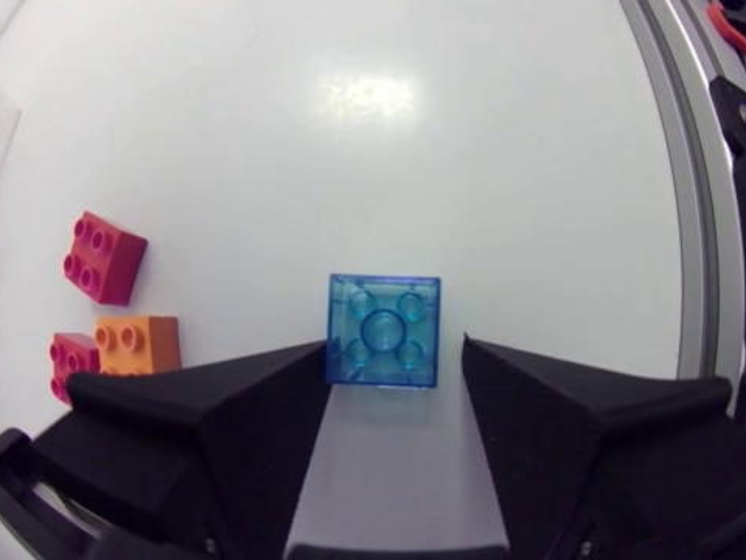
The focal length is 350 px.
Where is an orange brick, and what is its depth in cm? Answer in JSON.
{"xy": [135, 339], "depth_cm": 9.5}
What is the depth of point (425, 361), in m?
0.098
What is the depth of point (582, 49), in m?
0.141
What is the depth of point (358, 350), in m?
0.099
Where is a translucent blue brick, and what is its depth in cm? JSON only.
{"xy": [384, 310], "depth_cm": 10.0}
